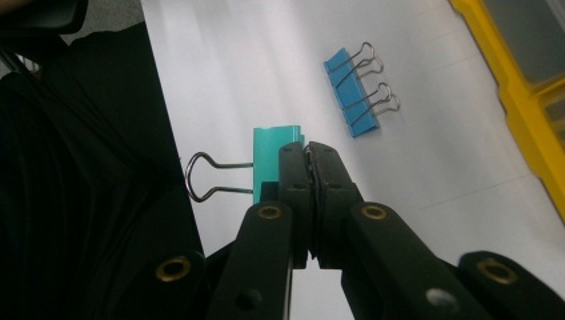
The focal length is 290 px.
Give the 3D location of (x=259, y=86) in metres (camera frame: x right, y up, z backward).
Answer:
(-0.024, 0.078, -0.306)

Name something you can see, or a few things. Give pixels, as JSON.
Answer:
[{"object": "teal binder clip", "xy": [273, 154]}]

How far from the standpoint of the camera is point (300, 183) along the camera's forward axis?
83 mm

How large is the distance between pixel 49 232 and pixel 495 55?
0.499 m

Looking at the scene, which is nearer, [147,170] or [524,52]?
[524,52]

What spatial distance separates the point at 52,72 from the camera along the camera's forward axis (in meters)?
0.413

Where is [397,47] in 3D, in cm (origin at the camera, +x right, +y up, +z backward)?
(11.6, 11.3, -29.0)

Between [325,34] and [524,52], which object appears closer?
[524,52]

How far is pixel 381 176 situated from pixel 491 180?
0.311ft

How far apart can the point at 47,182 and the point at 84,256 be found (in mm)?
105

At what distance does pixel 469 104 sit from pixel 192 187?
0.932ft

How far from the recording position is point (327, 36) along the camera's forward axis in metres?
0.303

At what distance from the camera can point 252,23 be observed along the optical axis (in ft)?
1.044

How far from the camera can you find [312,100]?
295mm

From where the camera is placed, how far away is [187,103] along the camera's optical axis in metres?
0.318

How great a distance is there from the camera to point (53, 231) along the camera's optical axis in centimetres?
34.0

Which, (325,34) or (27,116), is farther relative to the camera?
(27,116)

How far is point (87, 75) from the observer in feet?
1.332
